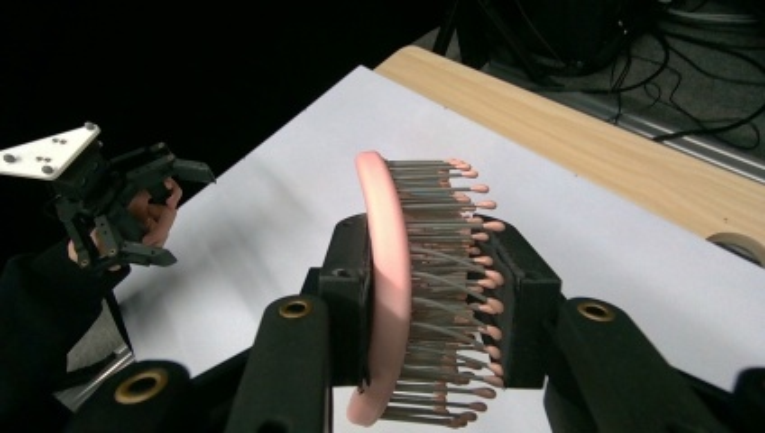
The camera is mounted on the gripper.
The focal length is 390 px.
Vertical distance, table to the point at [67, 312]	8.5 centimeters
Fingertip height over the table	27.1 centimeters
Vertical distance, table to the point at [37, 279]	12.1 centimeters
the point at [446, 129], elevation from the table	0.0 centimeters
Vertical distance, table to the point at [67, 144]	21.8 centimeters
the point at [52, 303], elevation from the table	10.1 centimeters
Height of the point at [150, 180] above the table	14.3 centimeters
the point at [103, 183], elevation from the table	16.9 centimeters
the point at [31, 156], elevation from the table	22.6 centimeters
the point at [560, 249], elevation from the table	0.0 centimeters
